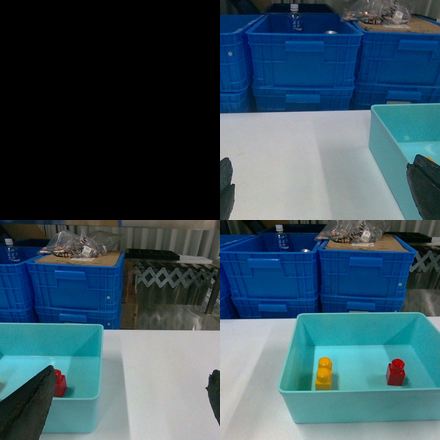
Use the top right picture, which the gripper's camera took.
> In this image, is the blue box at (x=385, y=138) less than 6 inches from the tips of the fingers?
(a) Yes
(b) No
b
